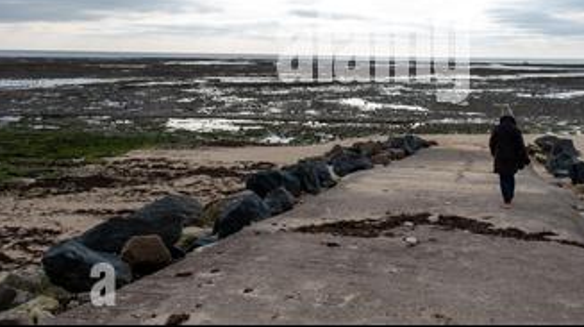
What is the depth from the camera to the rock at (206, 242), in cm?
936.7
